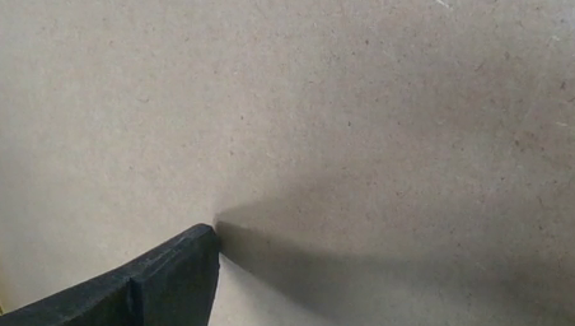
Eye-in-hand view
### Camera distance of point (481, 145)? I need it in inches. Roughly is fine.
It's about 4 inches away.

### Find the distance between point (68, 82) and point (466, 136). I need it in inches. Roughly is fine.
Estimated: 6 inches.

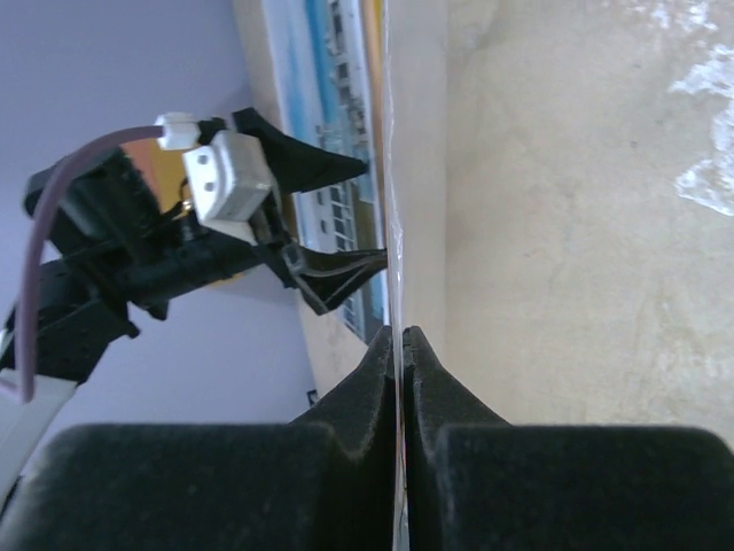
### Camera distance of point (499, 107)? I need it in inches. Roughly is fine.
It's about 11 inches away.

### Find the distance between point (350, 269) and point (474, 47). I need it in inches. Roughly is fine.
Estimated: 7 inches.

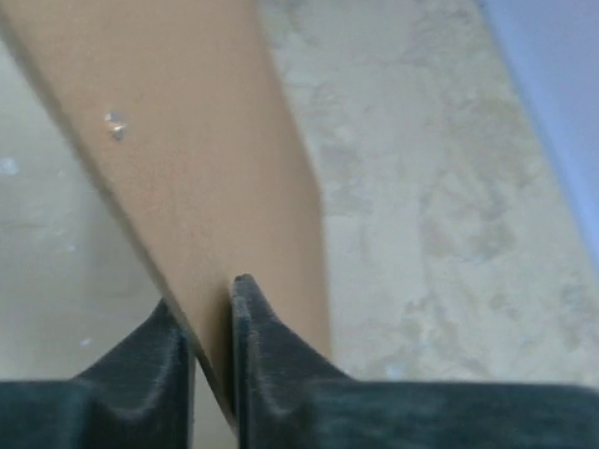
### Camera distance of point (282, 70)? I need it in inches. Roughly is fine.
It's about 21 inches away.

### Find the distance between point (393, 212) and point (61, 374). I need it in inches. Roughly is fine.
Estimated: 12 inches.

